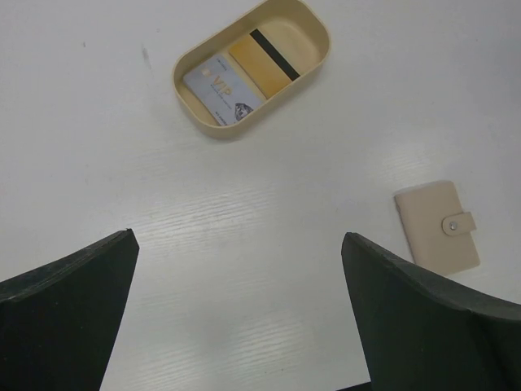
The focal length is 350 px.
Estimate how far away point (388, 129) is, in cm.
43.8
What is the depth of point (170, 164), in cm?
40.9
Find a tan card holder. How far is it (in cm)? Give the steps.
Pixel: (440, 226)
Opposite edges: (427, 185), (453, 272)
Size in the image = sqrt((453 - 427)**2 + (272 - 185)**2) = 91 px
Actual size ~ 10.6 cm
Distance from the camera = focal length * actual size / size in the image = 350 * 10.6 / 91 = 40.8 cm
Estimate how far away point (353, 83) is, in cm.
44.4
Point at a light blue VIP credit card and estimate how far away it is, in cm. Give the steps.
Pixel: (219, 87)
Opposite edges: (201, 65), (244, 115)
Size in the image = sqrt((244 - 201)**2 + (115 - 65)**2) = 66 px
Actual size ~ 7.9 cm
Distance from the camera = focal length * actual size / size in the image = 350 * 7.9 / 66 = 41.9 cm
